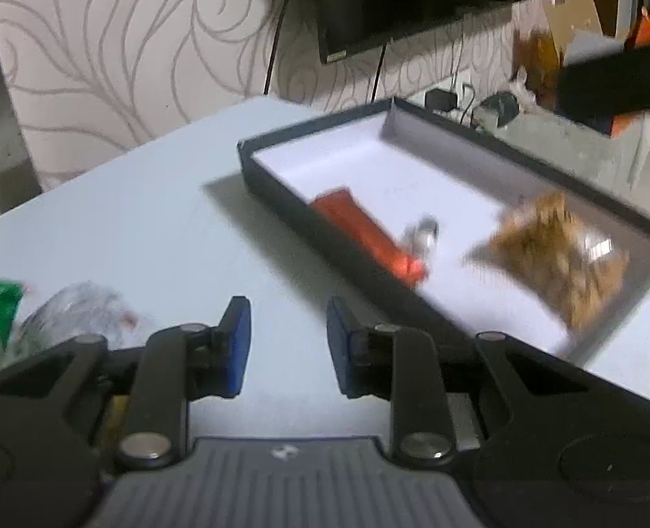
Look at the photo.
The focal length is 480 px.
[request] Quick one: depth of the box seen at <492, 156>? I need it in mm.
[reply] 364 mm.
[request] At what distance from the camera does the point at <33, 374> appear? I need it in mm.
[reply] 78 mm.
[request] I'm wondering how far the point at <116, 268> is from the silver wrapper seen at <80, 314>. I need it in mm.
[reply] 90 mm.
[request] Give me the range from the camera to the silver wrapper seen at <80, 314>. I need it in mm.
[reply] 239 mm.
[request] What distance separates the point at <586, 24> from the camera? I need it in mm.
[reply] 1273 mm.
[request] From the viewpoint of this shot, is the pale table seen at <164, 208> under 700 mm away?
[reply] Yep.
[request] The pale table seen at <164, 208> and the box seen at <492, 156>: distance? I need it in mm.
[reply] 275 mm.
